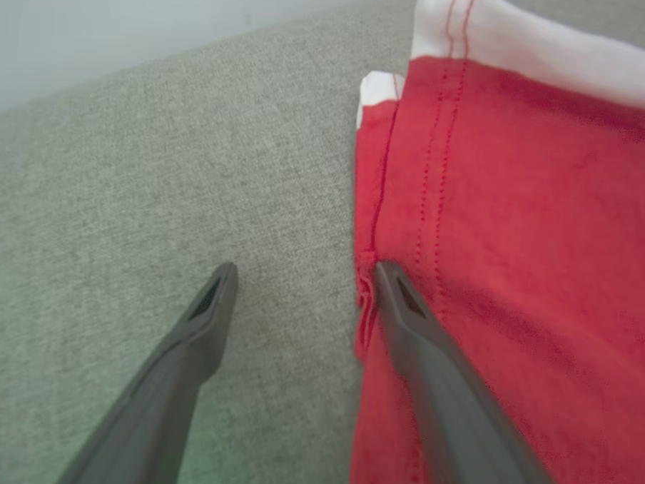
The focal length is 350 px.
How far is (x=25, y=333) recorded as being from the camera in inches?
3.30

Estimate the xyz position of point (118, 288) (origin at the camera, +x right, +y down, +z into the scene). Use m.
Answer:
(-0.056, 0.013, 0.090)

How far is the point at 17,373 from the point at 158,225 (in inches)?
2.07

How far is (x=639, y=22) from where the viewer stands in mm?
139

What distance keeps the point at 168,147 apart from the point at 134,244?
0.033 m

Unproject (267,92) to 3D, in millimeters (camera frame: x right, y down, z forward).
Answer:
(-19, -51, 120)

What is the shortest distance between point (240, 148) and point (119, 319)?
0.205 feet

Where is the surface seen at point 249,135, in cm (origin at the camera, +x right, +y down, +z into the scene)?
(-2.4, -3.4, 11.3)

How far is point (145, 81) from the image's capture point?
120mm

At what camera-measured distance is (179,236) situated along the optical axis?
0.098m

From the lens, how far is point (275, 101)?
11.9cm

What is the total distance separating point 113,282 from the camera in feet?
0.297

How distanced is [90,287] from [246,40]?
10.4 cm

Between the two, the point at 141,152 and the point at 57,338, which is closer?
the point at 57,338

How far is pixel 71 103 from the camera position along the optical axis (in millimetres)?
116

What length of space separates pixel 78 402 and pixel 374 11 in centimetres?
16.5

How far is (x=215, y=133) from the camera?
11.2 centimetres

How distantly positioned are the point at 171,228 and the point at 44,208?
0.127 feet

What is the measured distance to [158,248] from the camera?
0.096 m
